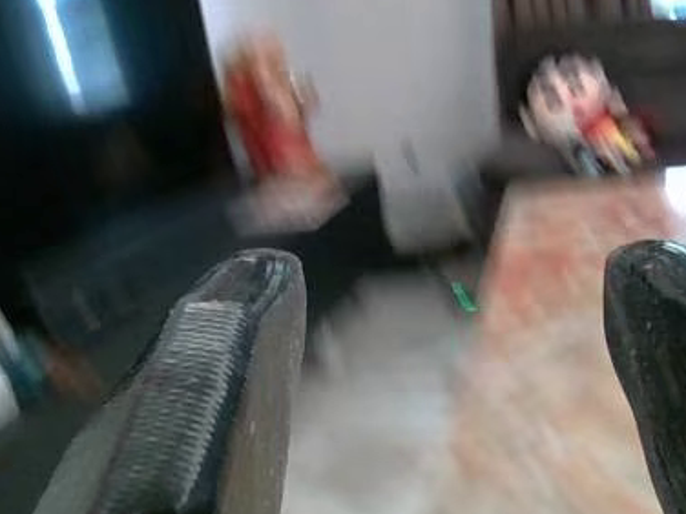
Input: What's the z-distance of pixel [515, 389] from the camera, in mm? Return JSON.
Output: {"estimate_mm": 490}
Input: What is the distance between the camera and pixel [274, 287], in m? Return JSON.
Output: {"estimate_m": 0.083}
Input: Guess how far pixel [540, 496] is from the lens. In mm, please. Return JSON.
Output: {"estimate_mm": 390}
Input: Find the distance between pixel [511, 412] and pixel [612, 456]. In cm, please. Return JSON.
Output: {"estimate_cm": 7.5}
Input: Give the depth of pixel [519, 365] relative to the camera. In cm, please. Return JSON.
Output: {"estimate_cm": 51.6}
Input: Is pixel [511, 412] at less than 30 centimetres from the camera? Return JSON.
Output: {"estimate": false}
